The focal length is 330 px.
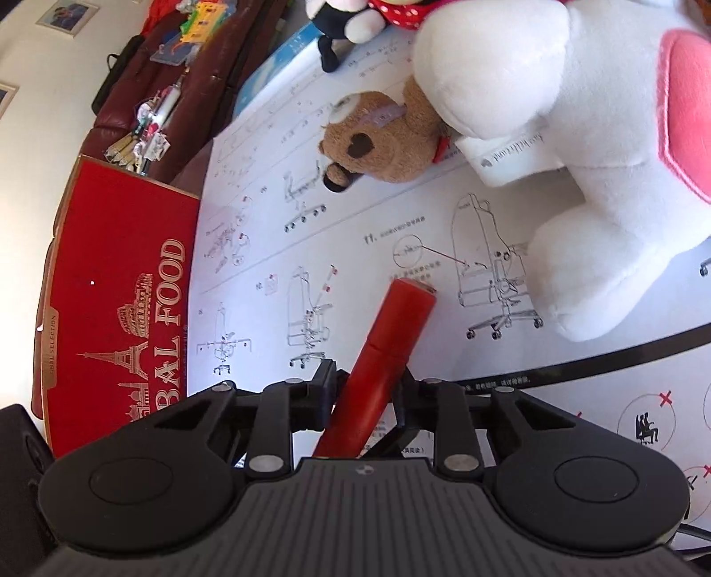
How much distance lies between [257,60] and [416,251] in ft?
5.796

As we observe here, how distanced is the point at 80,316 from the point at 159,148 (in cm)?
109.3

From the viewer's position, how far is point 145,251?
358mm

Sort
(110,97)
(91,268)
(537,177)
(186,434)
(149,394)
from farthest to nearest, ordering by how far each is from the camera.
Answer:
(110,97), (149,394), (91,268), (537,177), (186,434)

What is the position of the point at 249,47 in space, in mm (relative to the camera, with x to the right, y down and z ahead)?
(-604, -1267, 1335)

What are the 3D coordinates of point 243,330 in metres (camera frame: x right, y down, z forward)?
(-0.114, 0.040, 0.299)

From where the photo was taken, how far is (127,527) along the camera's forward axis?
0.106 feet

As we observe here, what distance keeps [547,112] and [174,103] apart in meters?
1.731

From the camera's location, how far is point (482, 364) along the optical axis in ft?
0.510

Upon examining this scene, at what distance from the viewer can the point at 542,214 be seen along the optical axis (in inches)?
5.85

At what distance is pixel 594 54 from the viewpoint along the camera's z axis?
0.058 m

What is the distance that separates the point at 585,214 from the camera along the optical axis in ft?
0.324

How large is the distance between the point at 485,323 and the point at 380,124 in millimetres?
125

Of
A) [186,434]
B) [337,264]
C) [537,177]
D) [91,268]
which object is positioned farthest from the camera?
[91,268]

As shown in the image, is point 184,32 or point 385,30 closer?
point 385,30

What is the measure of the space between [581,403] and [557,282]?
6.3 cm

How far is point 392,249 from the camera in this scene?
0.206 m

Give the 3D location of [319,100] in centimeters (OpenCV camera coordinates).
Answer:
(-4.6, -19.1, 29.8)

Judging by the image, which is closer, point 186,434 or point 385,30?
point 186,434

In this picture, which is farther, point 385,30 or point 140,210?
point 140,210

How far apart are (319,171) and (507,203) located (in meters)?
0.167

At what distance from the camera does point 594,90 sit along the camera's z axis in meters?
0.063

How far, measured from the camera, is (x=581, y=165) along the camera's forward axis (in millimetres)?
84
